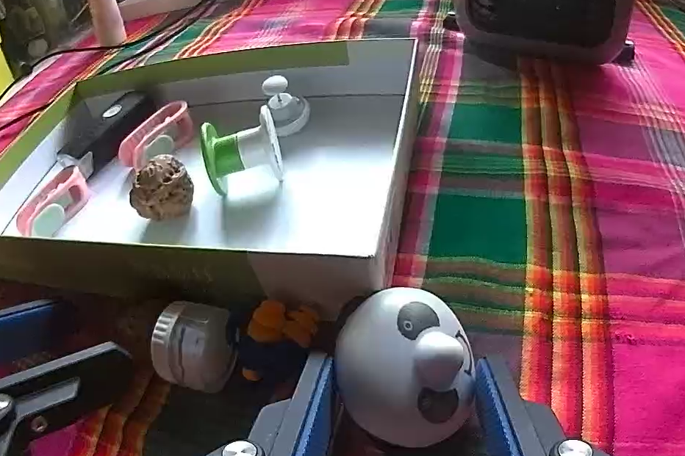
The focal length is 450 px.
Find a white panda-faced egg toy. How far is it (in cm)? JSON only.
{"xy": [404, 365], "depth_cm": 10.7}
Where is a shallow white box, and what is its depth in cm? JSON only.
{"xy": [396, 170], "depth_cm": 14.8}
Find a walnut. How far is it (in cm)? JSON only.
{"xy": [161, 188], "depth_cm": 16.7}
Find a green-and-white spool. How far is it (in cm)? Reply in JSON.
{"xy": [242, 148], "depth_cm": 17.8}
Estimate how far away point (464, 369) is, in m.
0.11
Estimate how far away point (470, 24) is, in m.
0.26
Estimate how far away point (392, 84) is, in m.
0.23
